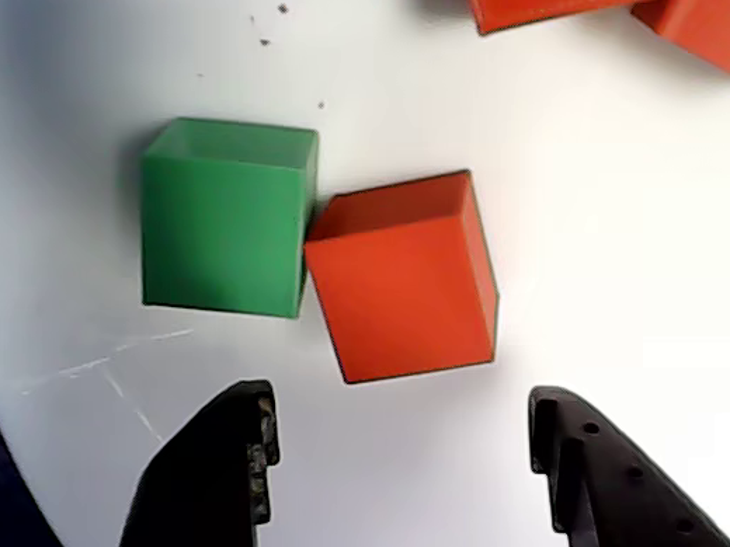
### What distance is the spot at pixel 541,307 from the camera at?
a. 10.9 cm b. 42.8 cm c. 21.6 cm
a. 10.9 cm

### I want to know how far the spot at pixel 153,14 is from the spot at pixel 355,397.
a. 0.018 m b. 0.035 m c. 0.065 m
c. 0.065 m

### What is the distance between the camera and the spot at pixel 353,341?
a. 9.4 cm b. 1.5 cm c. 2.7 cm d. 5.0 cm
a. 9.4 cm

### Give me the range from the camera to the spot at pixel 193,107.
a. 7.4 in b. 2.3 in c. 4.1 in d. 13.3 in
c. 4.1 in

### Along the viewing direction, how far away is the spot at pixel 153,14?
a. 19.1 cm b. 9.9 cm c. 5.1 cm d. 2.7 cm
b. 9.9 cm

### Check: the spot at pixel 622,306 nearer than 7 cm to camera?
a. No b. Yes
a. No

